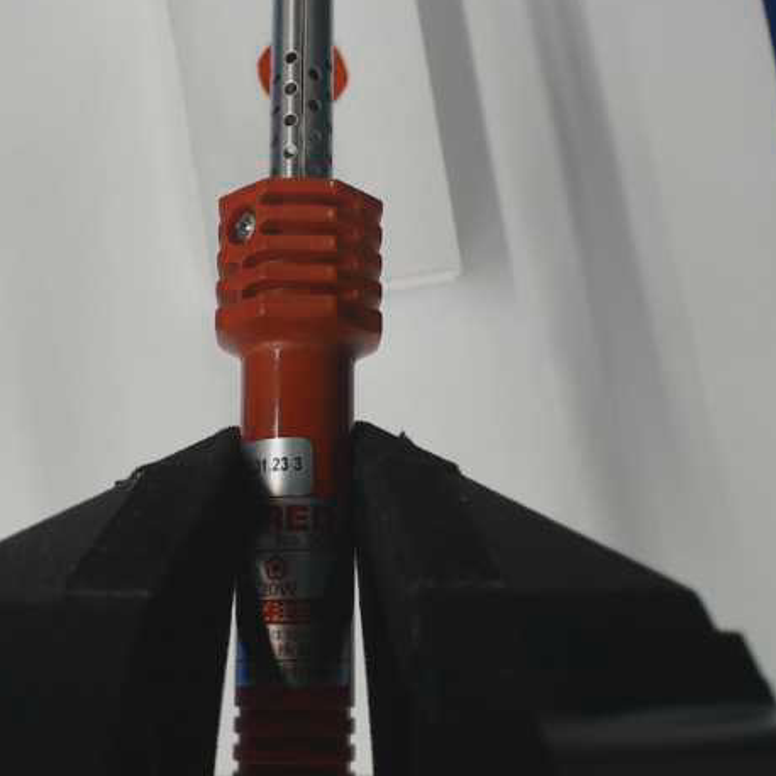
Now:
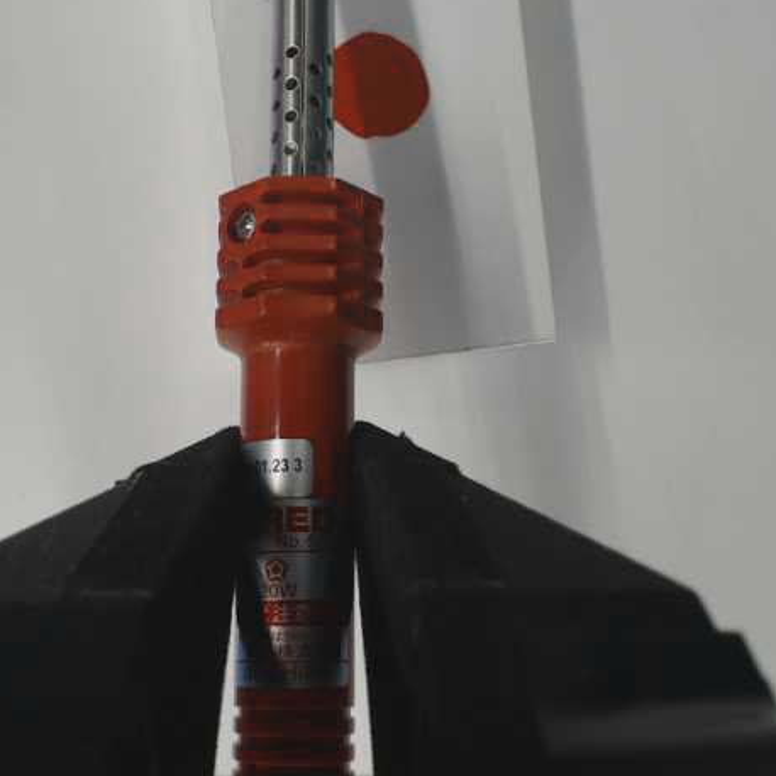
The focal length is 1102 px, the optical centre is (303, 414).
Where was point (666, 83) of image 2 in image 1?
[549, 77]
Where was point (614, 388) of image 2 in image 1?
[520, 326]
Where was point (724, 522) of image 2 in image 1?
[619, 436]
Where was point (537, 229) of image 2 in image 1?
[442, 184]
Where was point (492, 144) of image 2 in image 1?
[401, 118]
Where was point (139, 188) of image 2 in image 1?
[119, 177]
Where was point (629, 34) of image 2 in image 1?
[517, 39]
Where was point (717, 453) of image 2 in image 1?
[610, 377]
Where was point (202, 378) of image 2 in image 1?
[175, 331]
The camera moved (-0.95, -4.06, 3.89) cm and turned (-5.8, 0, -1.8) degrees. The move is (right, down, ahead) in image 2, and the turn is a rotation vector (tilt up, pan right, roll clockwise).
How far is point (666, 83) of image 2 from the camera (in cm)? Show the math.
Same point in image 1: (549, 77)
Lens distortion: small
Without the rotation = (549, 77) rotated by (5.8, 0, 1.8) degrees = (571, -41)
Shift in y = -41 - 83 = -124 px
Pixels from centre = -41 - 414 = -455 px
Depth = (focal length * move down - pixels from centre * move ahead) / shift = (1102 * (-4.06) - (-455) * 3.89) / (-124) = (-4474.12 - (-1769.95)) / (-124) = -2704.17 / (-124) = 21.8 cm
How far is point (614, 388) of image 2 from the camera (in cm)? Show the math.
Same point in image 1: (520, 326)
Lens distortion: small
Without the rotation = (520, 326) rotated by (5.8, 0, 1.8) degrees = (527, 219)
Shift in y = 219 - 388 = -169 px
Pixels from centre = 219 - 414 = -195 px
Depth = (focal length * move down - pixels from centre * move ahead) / shift = (1102 * (-4.06) - (-195) * 3.89) / (-169) = (-4474.12 - (-758.55)) / (-169) = -3715.57 / (-169) = 22.0 cm
